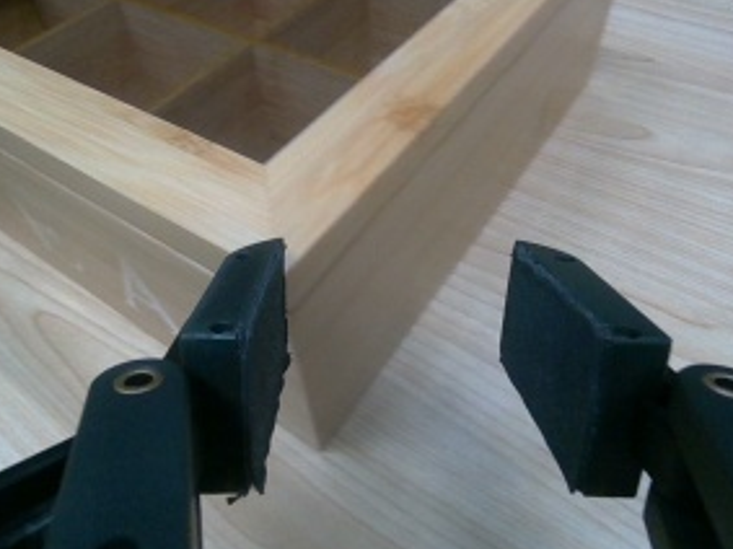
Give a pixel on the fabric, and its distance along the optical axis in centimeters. not in this picture
Checking: how far is pixel x=94, y=337 from my camera right now (centimeters)? Leave out the unit. 20.1
How far off is pixel x=117, y=107 from pixel x=63, y=146 (centimeters)? Leave out the unit. 1.8
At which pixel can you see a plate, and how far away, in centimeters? not in frame
